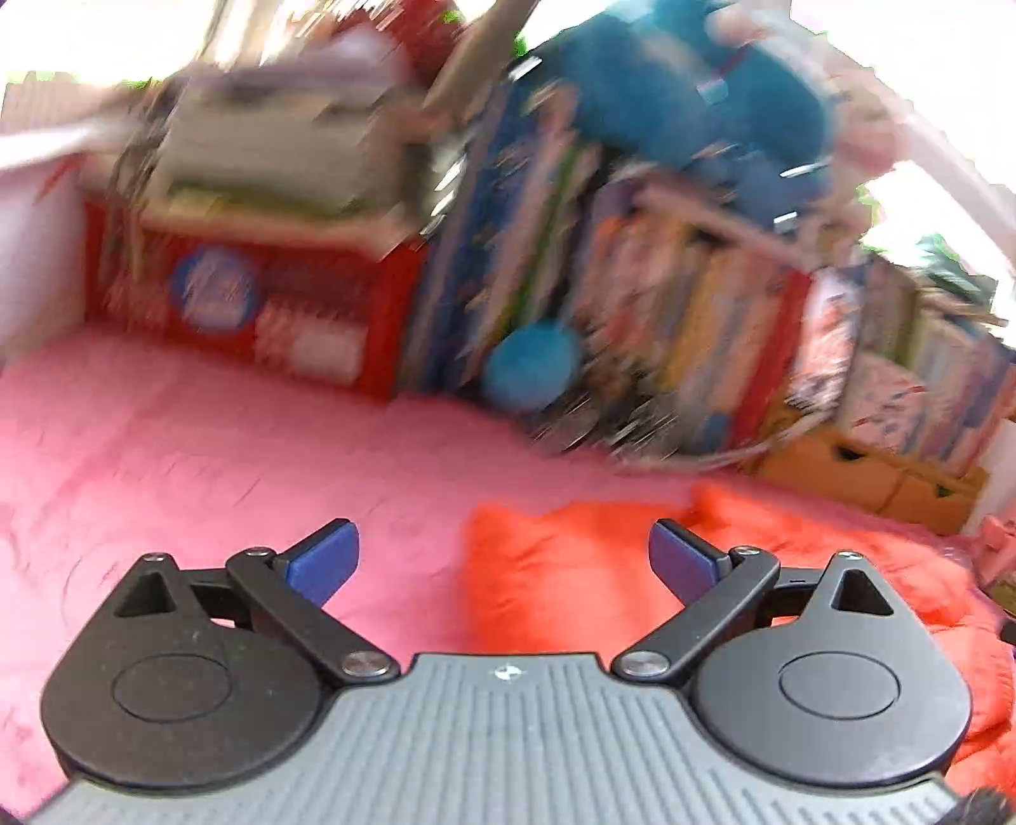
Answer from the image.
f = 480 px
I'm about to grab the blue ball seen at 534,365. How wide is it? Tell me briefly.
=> Somewhere near 8.7 centimetres.
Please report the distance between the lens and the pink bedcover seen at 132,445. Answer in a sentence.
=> I'd estimate 23.4 centimetres.
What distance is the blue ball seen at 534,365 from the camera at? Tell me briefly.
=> Maybe 36.4 centimetres.
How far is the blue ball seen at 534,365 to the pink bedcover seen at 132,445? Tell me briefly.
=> Around 29.8 centimetres, point to point.
